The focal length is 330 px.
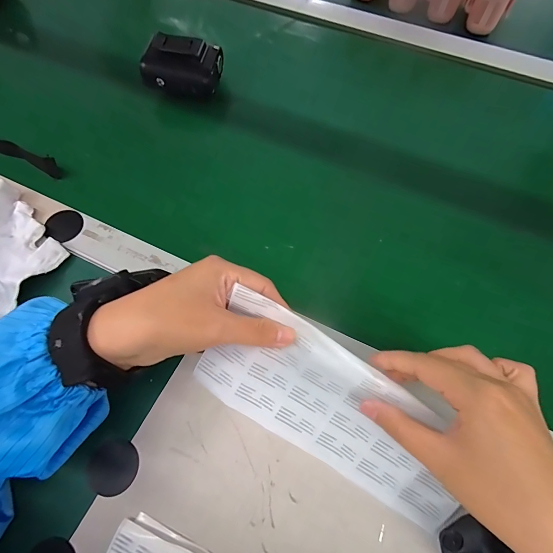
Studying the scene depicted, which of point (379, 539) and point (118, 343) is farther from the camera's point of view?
point (379, 539)

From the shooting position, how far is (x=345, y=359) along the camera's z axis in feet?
0.699

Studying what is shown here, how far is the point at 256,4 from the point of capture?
57.0 cm

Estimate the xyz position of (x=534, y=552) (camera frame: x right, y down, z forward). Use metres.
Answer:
(0.115, 0.122, 0.148)

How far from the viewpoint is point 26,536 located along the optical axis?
9.37 inches

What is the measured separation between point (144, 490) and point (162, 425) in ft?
0.148

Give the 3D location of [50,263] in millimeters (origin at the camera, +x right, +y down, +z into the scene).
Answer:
(-212, -13, 314)

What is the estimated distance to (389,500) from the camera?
0.230 m

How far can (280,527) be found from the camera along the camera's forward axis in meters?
0.237

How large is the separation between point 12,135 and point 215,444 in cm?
60.5

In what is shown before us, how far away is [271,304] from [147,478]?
0.169 metres

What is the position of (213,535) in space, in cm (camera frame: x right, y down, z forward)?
(-4.4, 18.3, 23.7)

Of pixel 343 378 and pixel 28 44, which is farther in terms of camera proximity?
pixel 28 44

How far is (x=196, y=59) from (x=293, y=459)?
42.3cm

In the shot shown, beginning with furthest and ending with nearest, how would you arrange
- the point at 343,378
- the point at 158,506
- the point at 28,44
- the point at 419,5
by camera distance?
the point at 28,44 → the point at 419,5 → the point at 158,506 → the point at 343,378

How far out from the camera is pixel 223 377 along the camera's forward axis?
23.4 centimetres

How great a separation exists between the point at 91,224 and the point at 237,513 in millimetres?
293

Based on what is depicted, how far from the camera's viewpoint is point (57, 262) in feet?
1.038

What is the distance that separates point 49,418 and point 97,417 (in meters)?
0.047

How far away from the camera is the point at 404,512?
22.8cm

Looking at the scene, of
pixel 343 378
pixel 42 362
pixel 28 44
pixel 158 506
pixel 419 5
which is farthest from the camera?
pixel 28 44

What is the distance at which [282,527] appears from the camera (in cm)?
23.8

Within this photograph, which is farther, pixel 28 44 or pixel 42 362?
pixel 28 44
